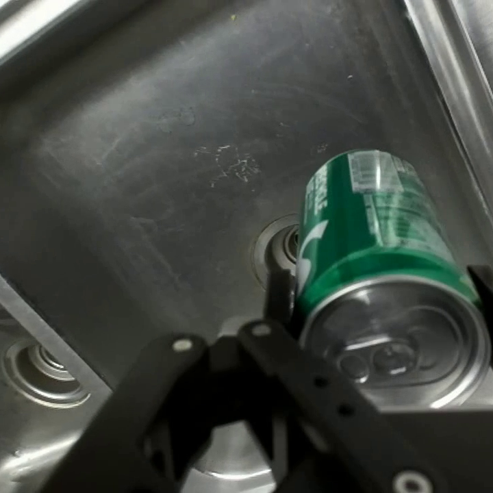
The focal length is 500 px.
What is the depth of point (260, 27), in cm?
40.8
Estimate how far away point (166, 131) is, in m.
0.461
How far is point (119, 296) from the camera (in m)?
0.522
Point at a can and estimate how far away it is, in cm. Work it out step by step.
Pixel: (384, 295)
Edges: (304, 326), (451, 253)
Size in the image = sqrt((451 - 304)**2 + (326 - 253)**2) = 164 px
Actual size ~ 4.7 cm
Depth = focal length * actual size / size in the image = 500 * 4.7 / 164 = 14.3 cm
